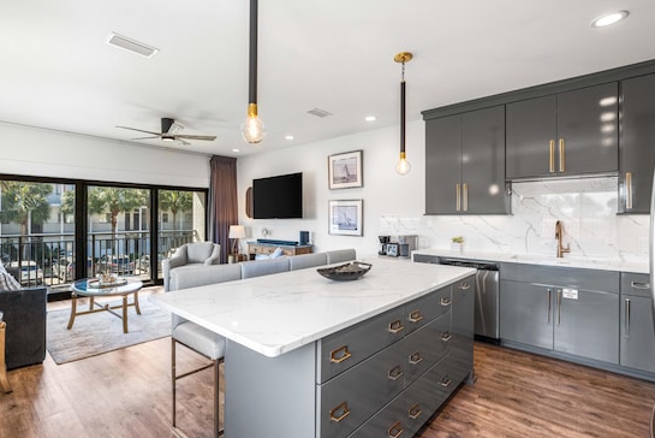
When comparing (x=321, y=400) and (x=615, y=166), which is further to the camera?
(x=615, y=166)

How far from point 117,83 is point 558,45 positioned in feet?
12.6

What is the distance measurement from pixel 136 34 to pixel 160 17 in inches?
12.7

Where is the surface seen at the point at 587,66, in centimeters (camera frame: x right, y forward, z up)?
(224, 304, 132)

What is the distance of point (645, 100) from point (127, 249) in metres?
7.23

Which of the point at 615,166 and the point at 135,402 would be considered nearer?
the point at 135,402

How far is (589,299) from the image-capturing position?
3.06 metres

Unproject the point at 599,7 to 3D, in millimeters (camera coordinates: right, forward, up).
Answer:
(1660, 2151, 1295)

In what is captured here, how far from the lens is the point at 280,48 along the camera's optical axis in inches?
101

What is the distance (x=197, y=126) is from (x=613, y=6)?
4.53m

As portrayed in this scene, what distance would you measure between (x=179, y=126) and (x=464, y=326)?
13.8ft

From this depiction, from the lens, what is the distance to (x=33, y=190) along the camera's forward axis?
4963 mm

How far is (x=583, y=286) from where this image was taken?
10.1ft

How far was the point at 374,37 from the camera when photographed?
2.45 meters

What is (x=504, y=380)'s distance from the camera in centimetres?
283

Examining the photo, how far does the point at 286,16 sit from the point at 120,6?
1010 millimetres

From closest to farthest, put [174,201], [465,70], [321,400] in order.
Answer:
[321,400] < [465,70] < [174,201]

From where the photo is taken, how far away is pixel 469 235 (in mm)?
4252

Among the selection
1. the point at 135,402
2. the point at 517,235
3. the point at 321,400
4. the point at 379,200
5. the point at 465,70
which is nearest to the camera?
the point at 321,400

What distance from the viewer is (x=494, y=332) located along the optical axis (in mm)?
3563

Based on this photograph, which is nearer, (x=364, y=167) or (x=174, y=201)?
(x=364, y=167)

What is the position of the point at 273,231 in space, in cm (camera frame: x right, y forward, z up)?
(-108, 665, -25)

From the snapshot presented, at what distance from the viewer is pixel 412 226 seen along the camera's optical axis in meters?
4.71
